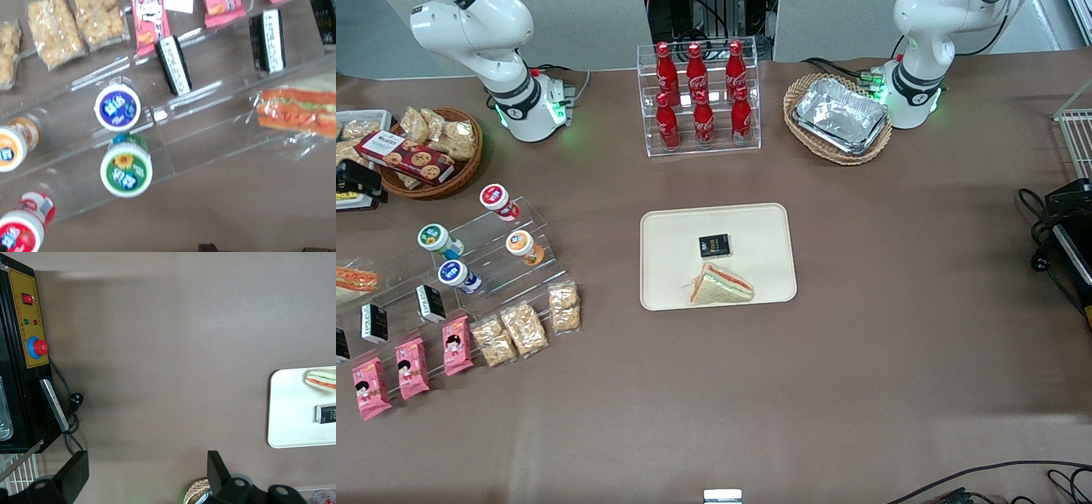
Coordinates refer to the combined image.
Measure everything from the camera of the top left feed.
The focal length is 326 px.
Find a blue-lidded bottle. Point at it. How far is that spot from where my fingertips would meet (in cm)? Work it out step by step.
Where the fingertips would meet: at (106, 247), depth ~ 15.5 cm
Blue-lidded bottle: at (116, 106), depth ~ 38.8 cm
Ahead = object depth - fingertip depth = 38.8 - 15.5 = 23.3 cm
Right of the fingertips ~ -0.2 cm
Down from the fingertips ~ -8.9 cm
Total distance = sqrt(ahead**2 + right**2 + down**2) = sqrt(23.3**2 + (-0.2)**2 + (-8.9)**2) = 24.9 cm
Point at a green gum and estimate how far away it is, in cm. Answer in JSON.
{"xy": [127, 169], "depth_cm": 34.0}
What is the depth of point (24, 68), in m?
0.547
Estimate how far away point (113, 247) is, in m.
0.613
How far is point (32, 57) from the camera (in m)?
0.543
